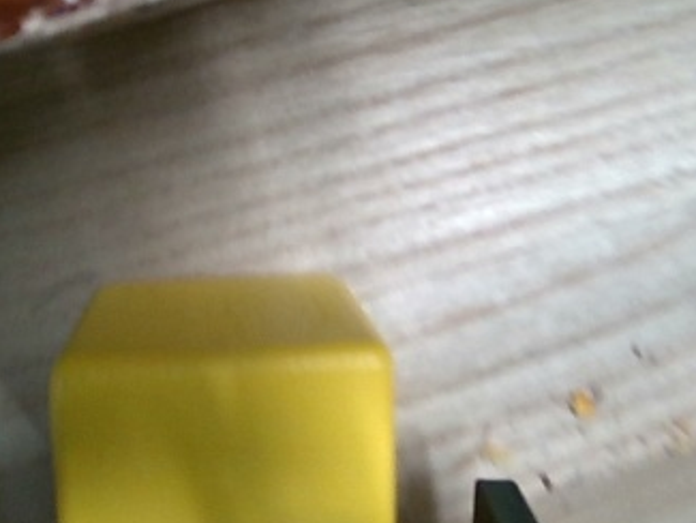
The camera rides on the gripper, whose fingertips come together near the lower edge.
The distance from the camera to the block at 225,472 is 119 mm.
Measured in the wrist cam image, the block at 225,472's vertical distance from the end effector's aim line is 25 mm up.
